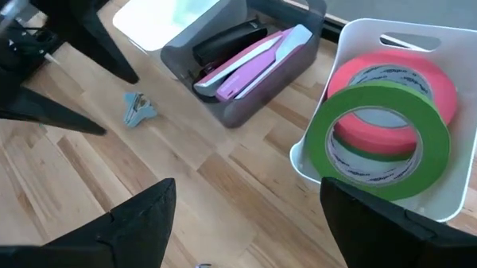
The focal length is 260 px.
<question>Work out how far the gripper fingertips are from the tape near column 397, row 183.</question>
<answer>around 207 millimetres</answer>
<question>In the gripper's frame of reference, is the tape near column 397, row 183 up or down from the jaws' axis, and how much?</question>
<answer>down 67 millimetres</answer>
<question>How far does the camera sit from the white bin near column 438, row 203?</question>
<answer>around 217 millimetres</answer>
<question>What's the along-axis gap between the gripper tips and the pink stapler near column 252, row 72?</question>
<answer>around 276 millimetres</answer>
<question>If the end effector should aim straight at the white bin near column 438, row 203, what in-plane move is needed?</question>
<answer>right 167 millimetres and down 68 millimetres</answer>
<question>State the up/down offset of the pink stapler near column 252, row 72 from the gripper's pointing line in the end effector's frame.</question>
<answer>up 22 millimetres</answer>
